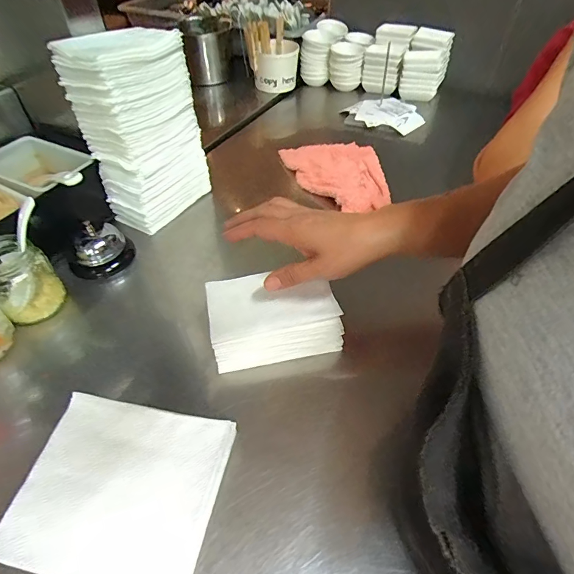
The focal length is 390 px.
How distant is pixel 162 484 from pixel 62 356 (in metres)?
0.283

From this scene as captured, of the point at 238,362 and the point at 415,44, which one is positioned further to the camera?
the point at 415,44

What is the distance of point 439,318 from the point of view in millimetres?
495

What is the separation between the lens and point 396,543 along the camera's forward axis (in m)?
0.298

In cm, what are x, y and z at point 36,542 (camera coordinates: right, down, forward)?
(-18.3, 18.6, 28.8)

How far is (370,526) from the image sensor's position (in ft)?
1.005

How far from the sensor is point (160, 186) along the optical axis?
0.525 m

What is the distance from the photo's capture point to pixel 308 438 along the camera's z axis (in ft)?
1.153

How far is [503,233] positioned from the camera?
21.2 cm

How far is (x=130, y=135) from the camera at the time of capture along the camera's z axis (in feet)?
1.520

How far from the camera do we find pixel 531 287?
189 mm

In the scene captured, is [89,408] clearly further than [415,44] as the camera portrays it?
No

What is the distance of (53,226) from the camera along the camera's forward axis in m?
0.581

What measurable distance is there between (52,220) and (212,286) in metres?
0.320

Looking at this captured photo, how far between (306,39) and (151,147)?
56.1cm

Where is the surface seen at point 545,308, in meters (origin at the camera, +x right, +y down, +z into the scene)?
(0.117, 0.010, 0.180)

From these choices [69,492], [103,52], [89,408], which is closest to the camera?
[69,492]

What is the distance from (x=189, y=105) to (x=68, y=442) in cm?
42.7

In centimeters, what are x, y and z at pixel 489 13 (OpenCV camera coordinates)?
(41.4, -55.8, 80.6)

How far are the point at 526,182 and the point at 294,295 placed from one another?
23.6cm

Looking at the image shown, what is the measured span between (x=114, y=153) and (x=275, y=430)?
376 millimetres

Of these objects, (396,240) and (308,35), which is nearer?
(396,240)

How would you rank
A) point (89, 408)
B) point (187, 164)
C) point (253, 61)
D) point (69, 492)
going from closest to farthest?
point (69, 492), point (89, 408), point (187, 164), point (253, 61)
